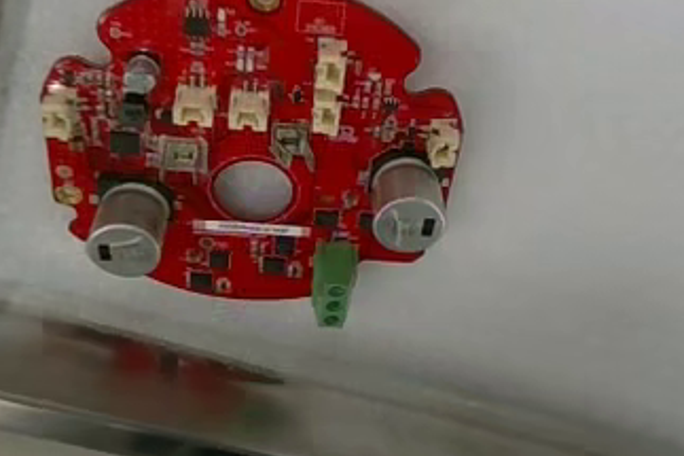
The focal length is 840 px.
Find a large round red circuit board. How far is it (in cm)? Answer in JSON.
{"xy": [329, 94], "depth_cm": 17.3}
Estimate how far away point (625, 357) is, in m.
0.24
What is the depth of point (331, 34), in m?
0.17
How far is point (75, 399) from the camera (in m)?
0.20
